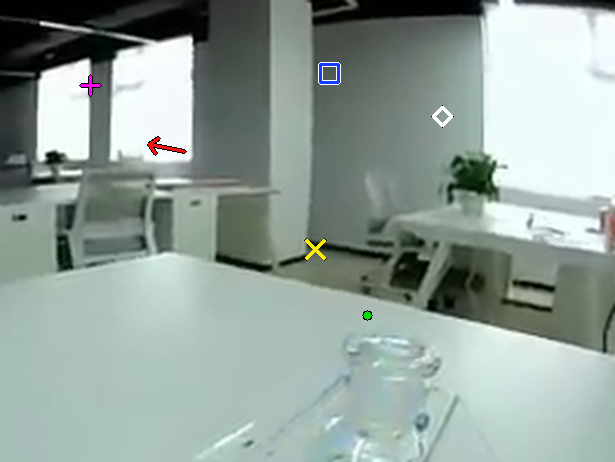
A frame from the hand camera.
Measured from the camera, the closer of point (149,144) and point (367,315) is point (367,315).
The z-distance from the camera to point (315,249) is 5.3 m.
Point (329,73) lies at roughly 5.2 m from the camera.
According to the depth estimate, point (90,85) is 5.0 m from the camera.
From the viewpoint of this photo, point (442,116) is 4.7 m away.
